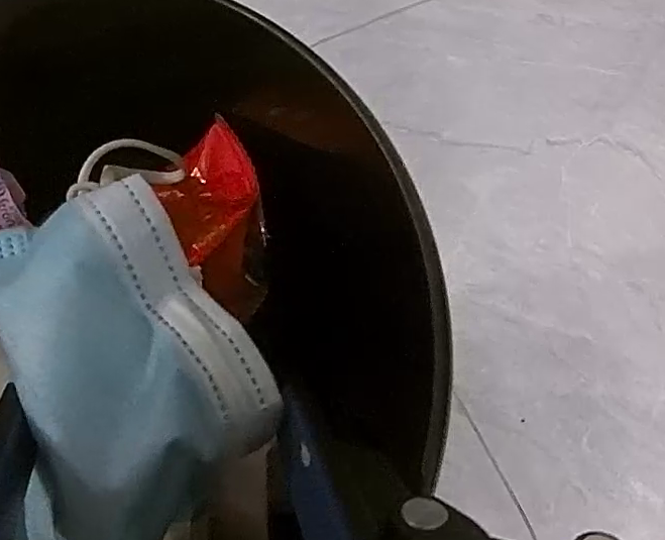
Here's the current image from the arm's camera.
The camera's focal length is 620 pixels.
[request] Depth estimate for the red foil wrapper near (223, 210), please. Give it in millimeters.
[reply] Approx. 201 mm
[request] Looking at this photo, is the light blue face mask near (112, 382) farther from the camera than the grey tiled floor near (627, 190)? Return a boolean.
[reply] False
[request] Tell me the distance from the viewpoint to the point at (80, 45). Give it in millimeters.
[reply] Approx. 173 mm
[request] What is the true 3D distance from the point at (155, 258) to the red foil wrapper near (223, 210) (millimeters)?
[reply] Approx. 80 mm
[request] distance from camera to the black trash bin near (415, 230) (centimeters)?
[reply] Approx. 13.7 cm
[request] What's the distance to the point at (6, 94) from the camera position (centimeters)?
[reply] Approx. 17.8 cm
